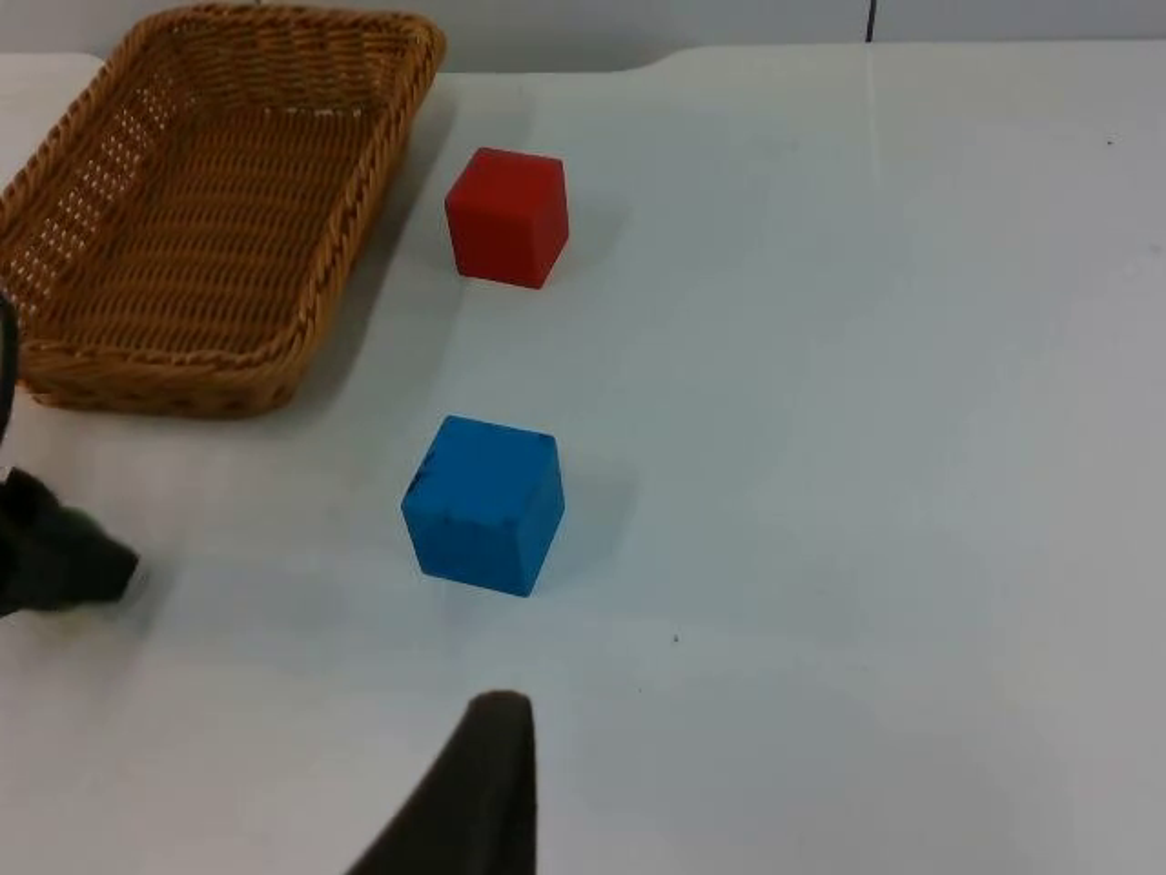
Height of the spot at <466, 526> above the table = 4.4 cm
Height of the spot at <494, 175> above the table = 4.7 cm
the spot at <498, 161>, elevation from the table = 4.7 cm
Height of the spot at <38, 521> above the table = 8.8 cm
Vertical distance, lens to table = 38.4 cm
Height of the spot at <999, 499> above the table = 0.0 cm
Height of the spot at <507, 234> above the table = 3.3 cm
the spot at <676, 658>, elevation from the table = 0.0 cm
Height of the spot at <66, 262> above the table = 2.5 cm
